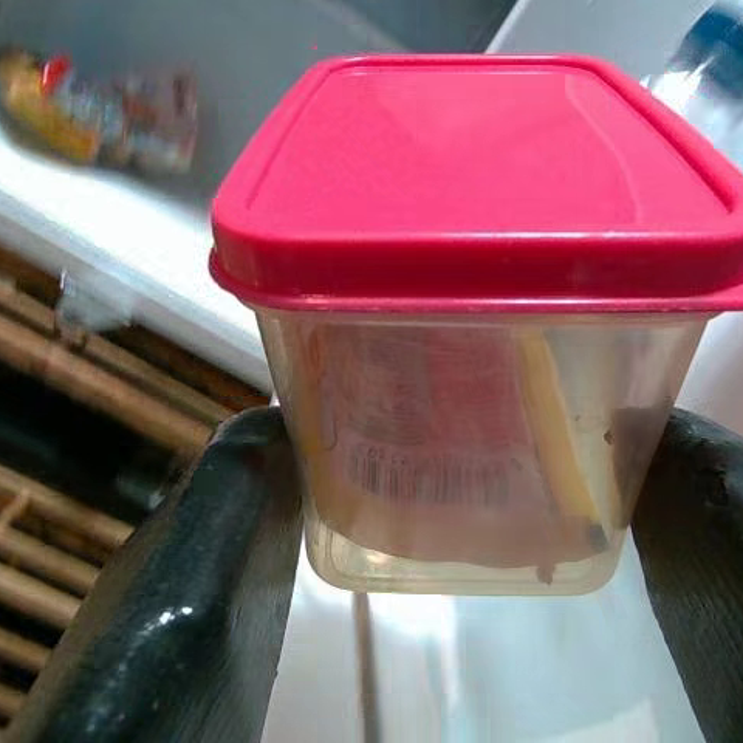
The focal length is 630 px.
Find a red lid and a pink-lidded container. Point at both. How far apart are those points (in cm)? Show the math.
Red lid: at (407, 184), depth ≈ 7.4 cm
Pink-lidded container: at (483, 251), depth ≈ 6.1 cm
Difference in the image plane ≈ 1.3 cm
Depth difference = 7.4 - 6.1 = 1.3 cm
Distance = sqrt(difference in the image plane^2 + depth difference^2) = sqrt(1.3^2 + 1.3^2) = 1.8 cm
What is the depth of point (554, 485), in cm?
8.7
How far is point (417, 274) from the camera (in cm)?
6.2
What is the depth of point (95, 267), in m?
0.397
